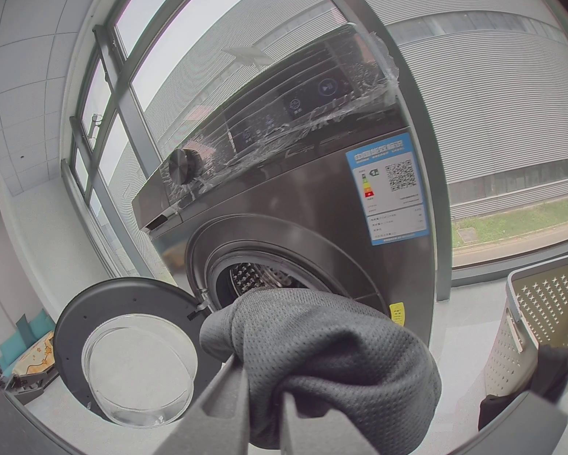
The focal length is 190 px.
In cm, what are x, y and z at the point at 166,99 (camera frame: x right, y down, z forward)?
(-75.3, -88.8, 100.1)

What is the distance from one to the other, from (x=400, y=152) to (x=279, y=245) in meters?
0.196

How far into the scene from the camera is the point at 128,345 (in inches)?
11.74

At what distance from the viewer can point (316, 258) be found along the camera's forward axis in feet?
0.871

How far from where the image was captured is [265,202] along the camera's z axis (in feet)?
0.828

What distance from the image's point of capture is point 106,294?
0.950ft

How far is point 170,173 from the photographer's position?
28.6 cm

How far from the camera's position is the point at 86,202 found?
2.318 metres

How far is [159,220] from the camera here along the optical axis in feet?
1.218

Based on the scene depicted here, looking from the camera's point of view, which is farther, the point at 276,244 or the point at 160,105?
the point at 160,105

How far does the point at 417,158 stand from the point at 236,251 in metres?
0.290

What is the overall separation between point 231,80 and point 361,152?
3.185ft

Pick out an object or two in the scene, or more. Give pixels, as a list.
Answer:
- basket (552, 309)
- garment (331, 359)

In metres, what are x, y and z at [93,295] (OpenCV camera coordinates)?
(-0.409, 0.141, 0.271)

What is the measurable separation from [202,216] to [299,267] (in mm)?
188

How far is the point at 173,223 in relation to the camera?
0.356m

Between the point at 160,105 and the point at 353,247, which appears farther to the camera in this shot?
the point at 160,105

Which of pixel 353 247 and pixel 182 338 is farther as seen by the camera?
pixel 182 338
